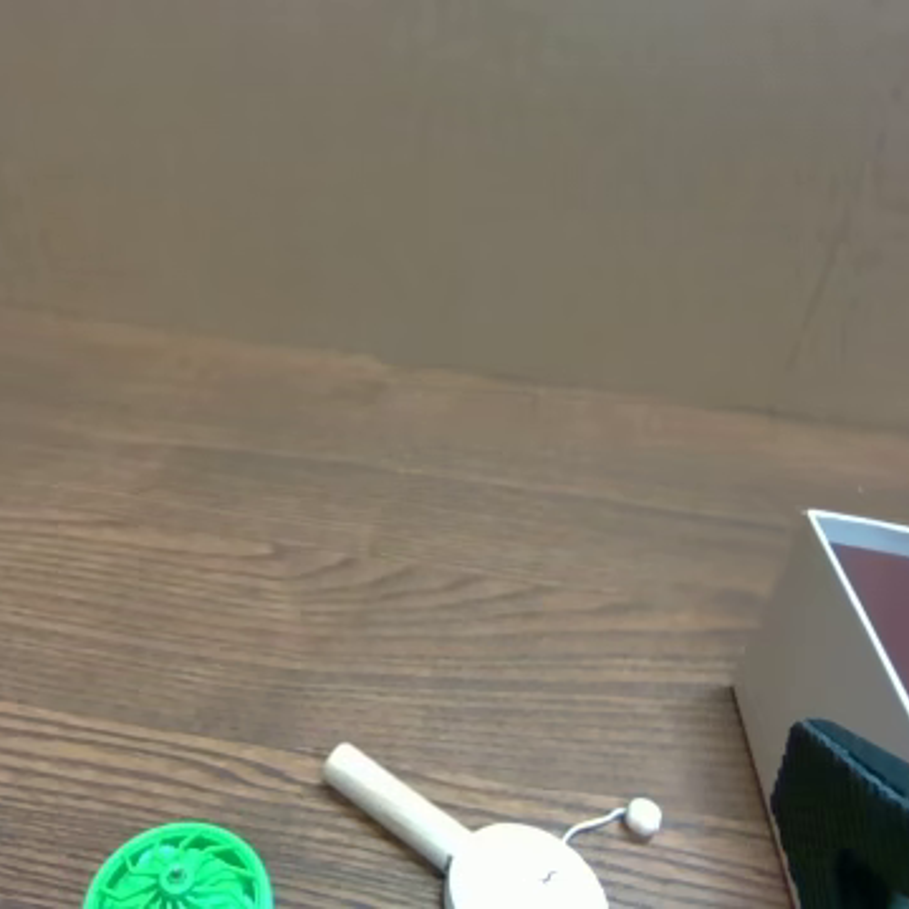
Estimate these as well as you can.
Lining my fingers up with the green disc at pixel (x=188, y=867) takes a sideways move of 55 millimeters left.
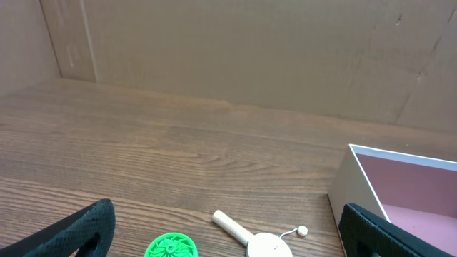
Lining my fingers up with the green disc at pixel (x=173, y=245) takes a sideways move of 55 millimeters left.
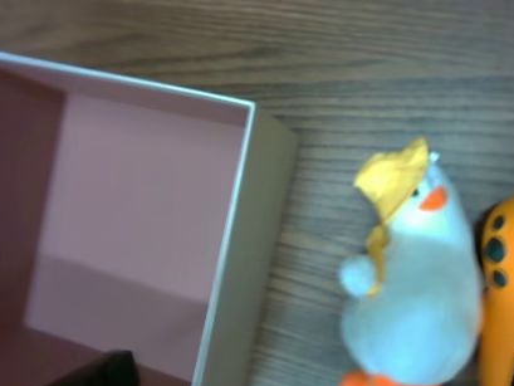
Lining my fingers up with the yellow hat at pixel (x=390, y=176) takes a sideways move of 38 millimeters right.
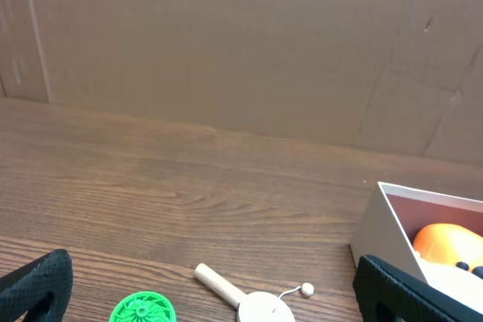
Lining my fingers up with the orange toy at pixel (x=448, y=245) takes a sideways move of 224 millimeters right.
